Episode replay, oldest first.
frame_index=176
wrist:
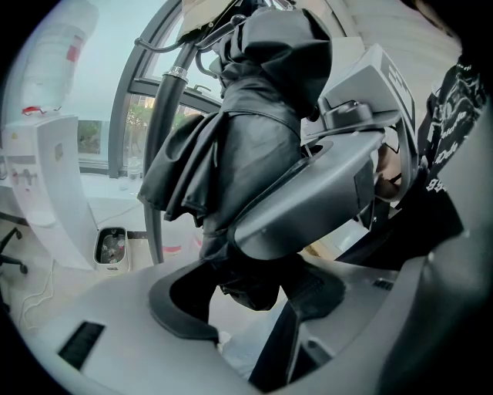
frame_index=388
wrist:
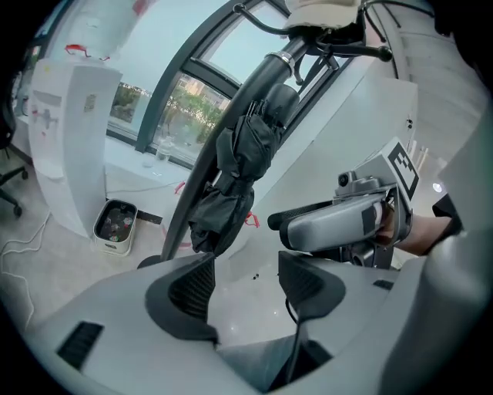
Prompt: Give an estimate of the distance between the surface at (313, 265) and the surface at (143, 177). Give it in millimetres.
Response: 754 millimetres

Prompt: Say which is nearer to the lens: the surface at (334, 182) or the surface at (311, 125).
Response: The surface at (334, 182)

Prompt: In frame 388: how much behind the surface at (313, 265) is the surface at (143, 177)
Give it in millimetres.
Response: 440 millimetres

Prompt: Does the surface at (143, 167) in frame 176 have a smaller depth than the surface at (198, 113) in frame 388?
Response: Yep

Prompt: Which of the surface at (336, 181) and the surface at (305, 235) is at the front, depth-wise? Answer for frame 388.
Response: The surface at (305, 235)

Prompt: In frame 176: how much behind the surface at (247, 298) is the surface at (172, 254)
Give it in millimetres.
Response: 495 millimetres

